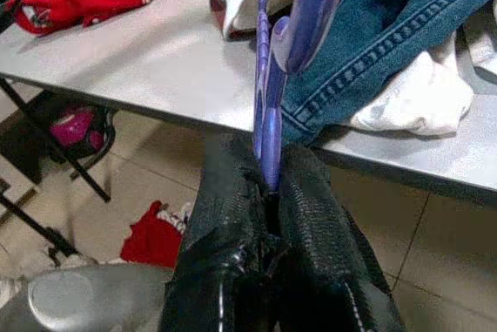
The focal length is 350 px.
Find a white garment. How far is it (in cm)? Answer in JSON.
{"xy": [426, 101], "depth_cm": 18.4}
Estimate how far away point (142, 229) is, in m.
1.138
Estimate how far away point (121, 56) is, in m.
0.450
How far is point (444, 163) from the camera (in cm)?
18.3
